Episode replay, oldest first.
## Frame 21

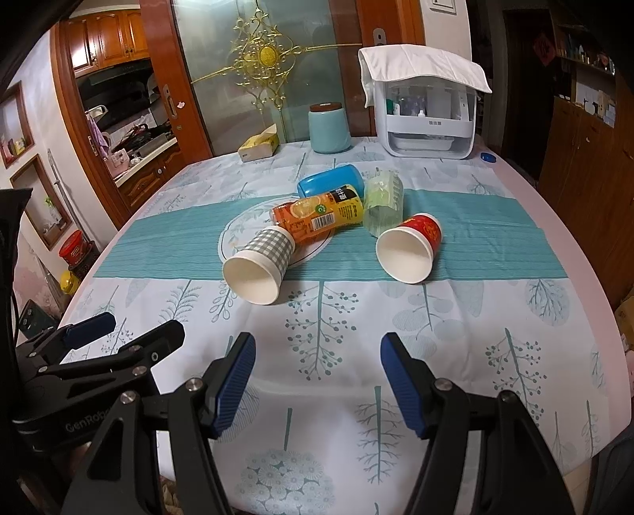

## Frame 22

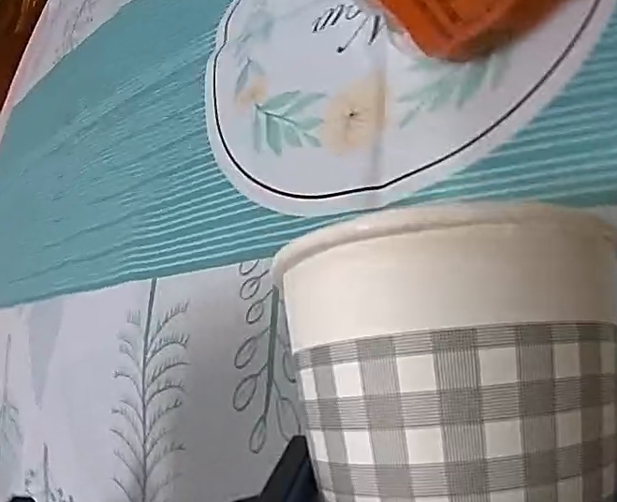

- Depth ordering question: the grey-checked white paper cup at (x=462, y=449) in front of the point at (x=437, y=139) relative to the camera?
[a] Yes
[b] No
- a
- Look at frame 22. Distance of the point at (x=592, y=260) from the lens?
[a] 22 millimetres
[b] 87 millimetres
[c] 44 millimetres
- b
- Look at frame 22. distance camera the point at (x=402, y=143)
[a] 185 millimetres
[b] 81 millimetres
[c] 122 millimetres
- a
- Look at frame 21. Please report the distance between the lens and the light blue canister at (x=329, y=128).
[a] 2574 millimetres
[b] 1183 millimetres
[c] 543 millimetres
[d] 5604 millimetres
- c
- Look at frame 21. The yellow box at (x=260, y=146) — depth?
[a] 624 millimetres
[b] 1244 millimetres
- a
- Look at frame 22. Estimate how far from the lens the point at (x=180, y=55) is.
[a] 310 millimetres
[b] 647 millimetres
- a
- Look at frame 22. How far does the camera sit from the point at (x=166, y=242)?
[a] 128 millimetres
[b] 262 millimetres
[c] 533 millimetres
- b
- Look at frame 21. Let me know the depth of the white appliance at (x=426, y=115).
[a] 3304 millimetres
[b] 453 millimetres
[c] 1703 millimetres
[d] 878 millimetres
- b
